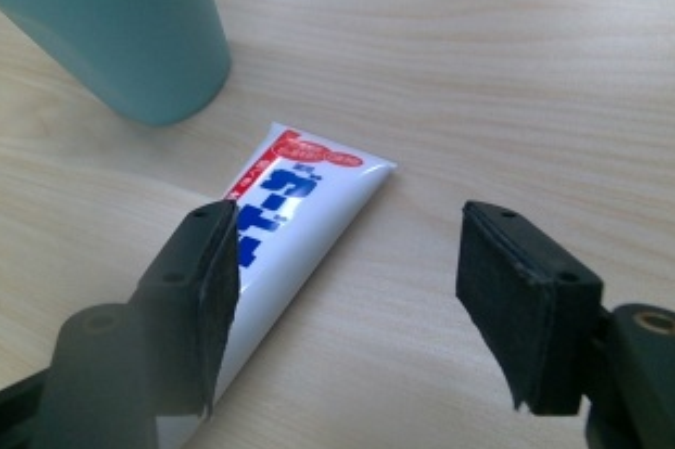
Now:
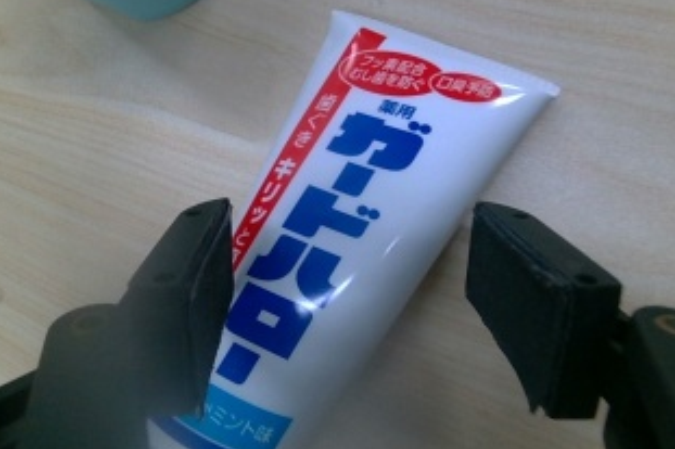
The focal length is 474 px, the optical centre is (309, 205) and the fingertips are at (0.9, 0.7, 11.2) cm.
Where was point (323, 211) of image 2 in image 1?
[254, 218]
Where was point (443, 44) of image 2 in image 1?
[334, 141]
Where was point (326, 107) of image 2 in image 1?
[262, 166]
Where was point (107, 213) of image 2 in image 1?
[102, 245]
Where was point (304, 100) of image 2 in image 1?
[250, 163]
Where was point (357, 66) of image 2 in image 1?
[282, 146]
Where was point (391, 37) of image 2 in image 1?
[304, 135]
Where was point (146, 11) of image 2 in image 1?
[156, 118]
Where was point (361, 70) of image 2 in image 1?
[284, 148]
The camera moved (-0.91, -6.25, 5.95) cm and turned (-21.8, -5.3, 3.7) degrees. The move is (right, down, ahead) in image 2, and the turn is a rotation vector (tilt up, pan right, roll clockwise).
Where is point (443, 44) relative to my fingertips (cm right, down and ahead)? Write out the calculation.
In image 1: (334, 141)
Lens distortion: small
With the camera's turn undone = (334, 141) rotated by (21.8, 5.3, -3.7) degrees = (374, -68)
Parallax in y = -68 - 44 = -112 px
Pixels from centre = -68 - 205 = -273 px
Depth = (focal length * move down - pixels from centre * move ahead) / parallax = (474 * (-6.25) - (-273) * 5.95) / (-112) = (-2962.5 - (-1624.35)) / (-112) = -1338.15 / (-112) = 11.9 cm
Right of the camera = (x - centre x) * depth / focal length = (443 - 309) * 11.9 / 474 = 3.4 cm
Down from the camera = (y - centre y) * depth / focal length = (44 - 205) * 11.9 / 474 = -4.0 cm
Offset = (right, down, depth) - fingertips = (3.4, -4.0, 11.9) - (0.9, 0.7, 11.2) = (2.5, -4.7, 0.7) cm
Would the fingertips close on that exact spot? no
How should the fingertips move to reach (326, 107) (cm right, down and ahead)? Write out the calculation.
In image 1: (262, 166)
Lens distortion: small
With the camera's turn undone = (262, 166) rotated by (21.8, 5.3, -3.7) degrees = (295, -28)
Parallax in y = -28 - 107 = -135 px
Pixels from centre = -28 - 205 = -233 px
Depth = (focal length * move down - pixels from centre * move ahead) / parallax = (474 * (-6.25) - (-233) * 5.95) / (-135) = (-2962.5 - (-1386.35)) / (-135) = -1576.15 / (-135) = 11.7 cm
Right of the camera = (x - centre x) * depth / focal length = (326 - 309) * 11.7 / 474 = 0.4 cm
Down from the camera = (y - centre y) * depth / focal length = (107 - 205) * 11.7 / 474 = -2.4 cm
Offset = (right, down, depth) - fingertips = (0.4, -2.4, 11.7) - (0.9, 0.7, 11.2) = (-0.5, -3.1, 0.5) cm
Would the fingertips close on that exact spot? no
